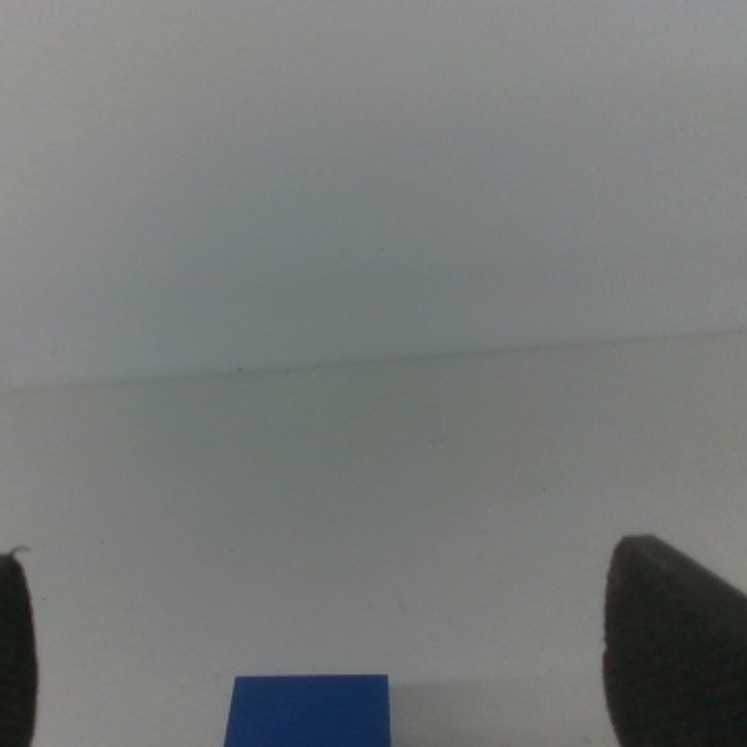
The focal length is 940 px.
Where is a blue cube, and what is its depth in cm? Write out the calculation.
Pixel: (322, 708)
Edge pixels: (231, 710), (389, 710)
Size in the image = 389 - 231 = 158 px
Physical size ≈ 4.9 cm
Distance from the camera = focal length · physical size / size in the image = 940 · 4.9 / 158 = 29.2 cm
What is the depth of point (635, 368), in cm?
60.6
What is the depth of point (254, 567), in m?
0.45
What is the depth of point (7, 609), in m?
0.11
